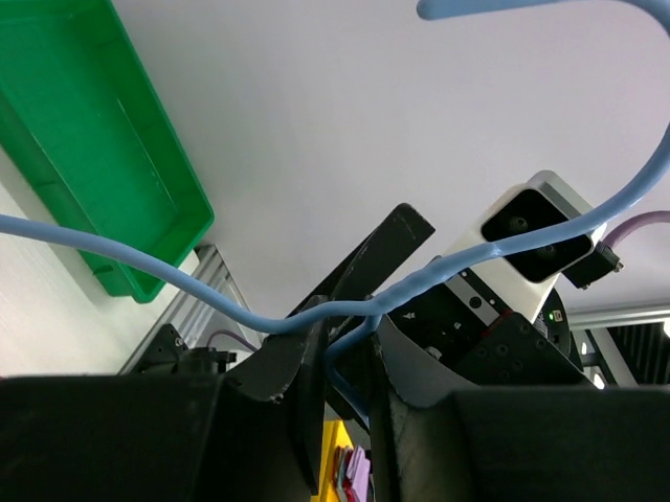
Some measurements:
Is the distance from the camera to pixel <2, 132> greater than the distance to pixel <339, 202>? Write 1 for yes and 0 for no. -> 0
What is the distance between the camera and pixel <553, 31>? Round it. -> 53 cm
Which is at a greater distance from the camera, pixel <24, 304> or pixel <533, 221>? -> pixel <24, 304>
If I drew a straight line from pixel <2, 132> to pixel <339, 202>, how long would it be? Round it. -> 47 cm
